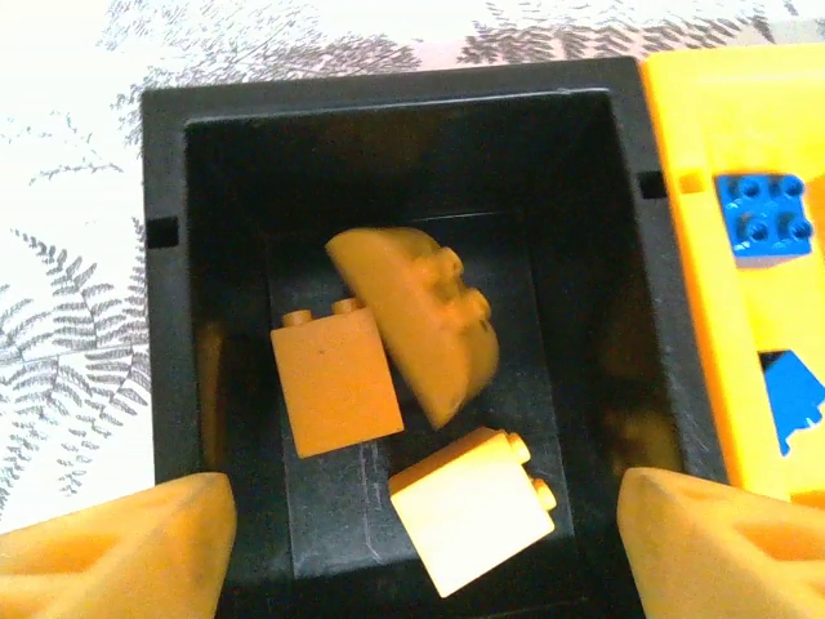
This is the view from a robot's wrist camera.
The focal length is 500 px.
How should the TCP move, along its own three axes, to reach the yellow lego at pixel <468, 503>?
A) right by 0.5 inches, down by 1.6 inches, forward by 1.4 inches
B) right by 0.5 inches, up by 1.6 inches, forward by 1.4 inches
A
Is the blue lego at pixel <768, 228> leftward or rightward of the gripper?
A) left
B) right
B
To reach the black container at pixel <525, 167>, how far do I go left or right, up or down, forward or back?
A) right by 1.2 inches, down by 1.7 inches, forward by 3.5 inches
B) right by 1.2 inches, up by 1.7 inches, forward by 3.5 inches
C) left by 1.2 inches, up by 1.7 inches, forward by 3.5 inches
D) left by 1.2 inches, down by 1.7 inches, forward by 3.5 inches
B
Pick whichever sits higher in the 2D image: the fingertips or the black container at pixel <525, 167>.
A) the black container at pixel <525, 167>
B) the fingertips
A
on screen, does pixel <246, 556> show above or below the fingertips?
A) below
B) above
A
